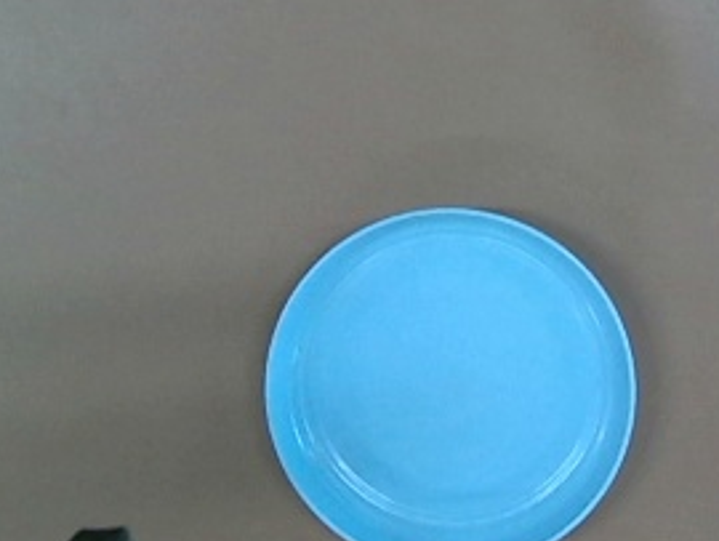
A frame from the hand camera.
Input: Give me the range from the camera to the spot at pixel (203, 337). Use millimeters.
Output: About 599 millimeters.
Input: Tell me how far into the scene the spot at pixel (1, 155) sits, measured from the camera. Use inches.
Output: About 23.6 inches.
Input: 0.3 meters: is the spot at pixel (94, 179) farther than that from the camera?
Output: Yes.
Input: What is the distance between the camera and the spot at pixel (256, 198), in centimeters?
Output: About 58.0 centimeters.
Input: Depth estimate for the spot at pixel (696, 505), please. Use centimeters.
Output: About 57.1 centimeters.
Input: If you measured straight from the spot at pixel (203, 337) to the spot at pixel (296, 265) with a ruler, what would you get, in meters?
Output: About 0.067 meters.
